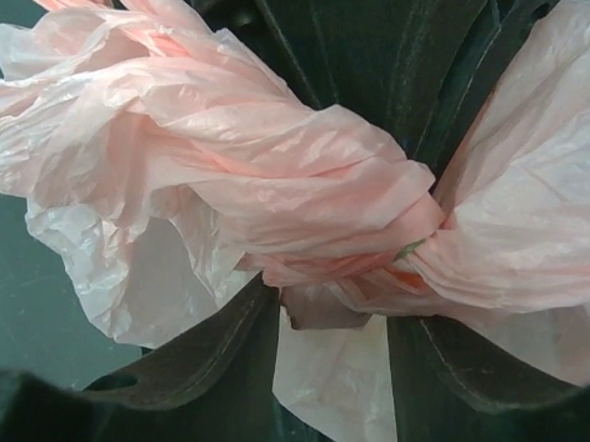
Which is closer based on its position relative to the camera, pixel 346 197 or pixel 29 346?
pixel 346 197

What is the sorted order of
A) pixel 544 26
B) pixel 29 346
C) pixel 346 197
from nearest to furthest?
pixel 346 197 < pixel 544 26 < pixel 29 346

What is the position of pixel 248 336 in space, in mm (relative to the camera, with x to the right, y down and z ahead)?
(-8, 21, 99)

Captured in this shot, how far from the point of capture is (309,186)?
10.2 cm

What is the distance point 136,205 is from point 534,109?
0.092 metres

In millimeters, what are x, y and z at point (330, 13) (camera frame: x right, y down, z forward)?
(8, -45, 117)

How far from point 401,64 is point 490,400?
6.5 cm

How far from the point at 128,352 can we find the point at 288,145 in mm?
355

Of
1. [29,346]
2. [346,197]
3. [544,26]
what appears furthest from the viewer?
[29,346]

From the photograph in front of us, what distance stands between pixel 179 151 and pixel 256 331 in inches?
1.52

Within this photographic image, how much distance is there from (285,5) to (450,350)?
0.079m

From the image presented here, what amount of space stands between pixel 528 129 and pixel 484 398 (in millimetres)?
75

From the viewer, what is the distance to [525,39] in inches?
4.90

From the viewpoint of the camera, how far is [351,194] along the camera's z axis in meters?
0.103

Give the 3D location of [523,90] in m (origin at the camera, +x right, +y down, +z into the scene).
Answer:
(0.054, -0.031, 0.123)

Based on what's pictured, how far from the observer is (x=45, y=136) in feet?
0.358

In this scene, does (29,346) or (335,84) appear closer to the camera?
(335,84)

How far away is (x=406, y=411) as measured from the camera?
0.348 feet

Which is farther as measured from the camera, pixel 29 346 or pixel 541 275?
pixel 29 346

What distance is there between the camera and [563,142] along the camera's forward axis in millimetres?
113

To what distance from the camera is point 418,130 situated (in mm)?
111

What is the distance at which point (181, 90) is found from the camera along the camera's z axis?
0.102 metres

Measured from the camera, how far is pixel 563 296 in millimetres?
106
